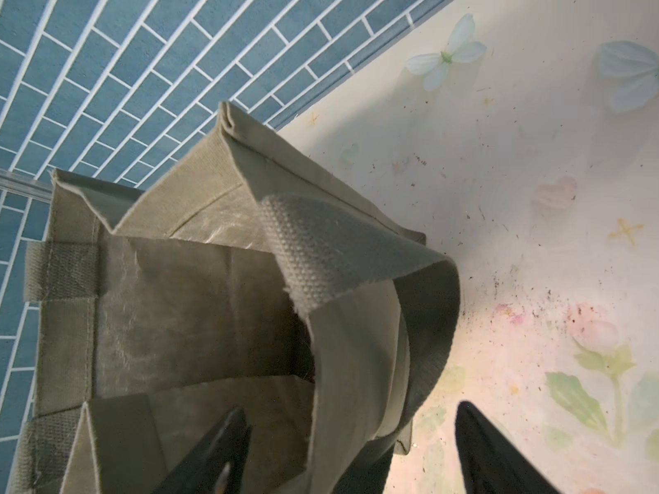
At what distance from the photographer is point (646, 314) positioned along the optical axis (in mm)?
226

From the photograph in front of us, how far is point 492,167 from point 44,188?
1010mm

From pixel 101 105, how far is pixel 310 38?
44.4 centimetres

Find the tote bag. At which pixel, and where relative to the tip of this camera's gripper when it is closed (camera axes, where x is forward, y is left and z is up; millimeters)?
[184, 308], offset (178, 144, -2)

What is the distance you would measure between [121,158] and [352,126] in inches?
23.82

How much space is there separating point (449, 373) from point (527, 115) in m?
0.30

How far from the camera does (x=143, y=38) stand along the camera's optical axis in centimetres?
48.5

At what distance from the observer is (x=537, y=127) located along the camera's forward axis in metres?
0.32

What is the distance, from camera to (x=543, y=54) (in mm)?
333

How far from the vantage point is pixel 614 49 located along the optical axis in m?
0.29

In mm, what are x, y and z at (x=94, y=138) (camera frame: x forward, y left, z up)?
(659, 528, 228)

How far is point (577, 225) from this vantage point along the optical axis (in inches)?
10.65

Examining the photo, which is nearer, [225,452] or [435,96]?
[225,452]

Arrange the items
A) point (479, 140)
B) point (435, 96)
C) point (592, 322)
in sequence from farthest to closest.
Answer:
point (435, 96), point (479, 140), point (592, 322)

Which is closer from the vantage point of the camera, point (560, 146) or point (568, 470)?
point (568, 470)

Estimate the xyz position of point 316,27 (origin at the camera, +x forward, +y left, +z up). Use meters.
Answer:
(0.477, 0.021, 0.343)

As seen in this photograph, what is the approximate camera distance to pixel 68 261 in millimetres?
225

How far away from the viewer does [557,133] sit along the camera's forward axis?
0.991 feet
